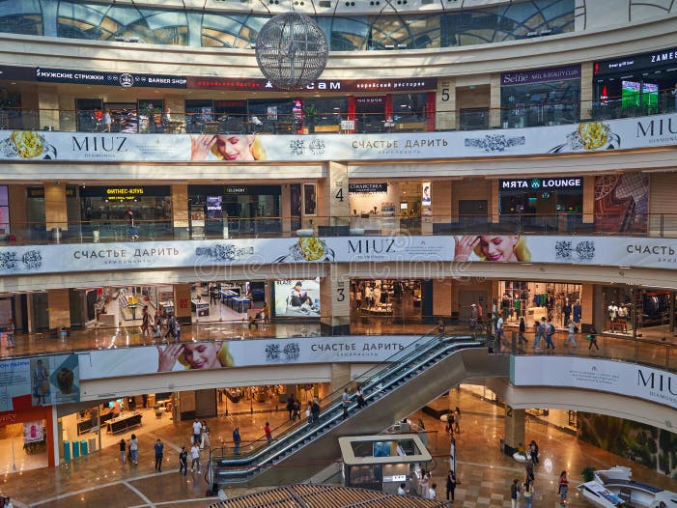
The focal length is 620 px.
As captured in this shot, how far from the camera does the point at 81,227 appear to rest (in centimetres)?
2488

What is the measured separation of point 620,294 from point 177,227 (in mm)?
19036

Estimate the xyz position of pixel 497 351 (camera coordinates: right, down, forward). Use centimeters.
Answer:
(611, 372, 2378)

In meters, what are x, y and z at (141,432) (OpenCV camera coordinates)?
(-8.78, 7.94, 27.69)

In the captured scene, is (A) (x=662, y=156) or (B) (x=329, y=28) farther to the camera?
(B) (x=329, y=28)

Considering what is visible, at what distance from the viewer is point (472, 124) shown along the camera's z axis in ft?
86.7

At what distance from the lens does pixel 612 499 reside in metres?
19.4

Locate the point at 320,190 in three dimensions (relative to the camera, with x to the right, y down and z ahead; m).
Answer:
(-0.86, -2.96, 29.11)

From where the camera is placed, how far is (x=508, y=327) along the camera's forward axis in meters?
26.3

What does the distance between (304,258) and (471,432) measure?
1048 centimetres

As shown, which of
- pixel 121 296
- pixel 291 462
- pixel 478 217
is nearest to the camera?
pixel 291 462

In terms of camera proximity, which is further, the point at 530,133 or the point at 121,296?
the point at 121,296

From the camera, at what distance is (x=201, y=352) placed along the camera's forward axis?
25.4m

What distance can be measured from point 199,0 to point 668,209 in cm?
2181

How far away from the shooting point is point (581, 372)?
74.5ft

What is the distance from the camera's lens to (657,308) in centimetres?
2589

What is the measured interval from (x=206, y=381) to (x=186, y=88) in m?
12.8

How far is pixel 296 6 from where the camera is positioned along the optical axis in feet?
94.5

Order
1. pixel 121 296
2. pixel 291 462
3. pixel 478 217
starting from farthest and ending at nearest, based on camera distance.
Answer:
pixel 121 296 → pixel 478 217 → pixel 291 462

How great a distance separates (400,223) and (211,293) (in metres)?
10.5

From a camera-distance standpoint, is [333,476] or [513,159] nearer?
[333,476]

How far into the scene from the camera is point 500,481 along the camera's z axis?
22283 millimetres

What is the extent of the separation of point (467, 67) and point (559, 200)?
735 cm
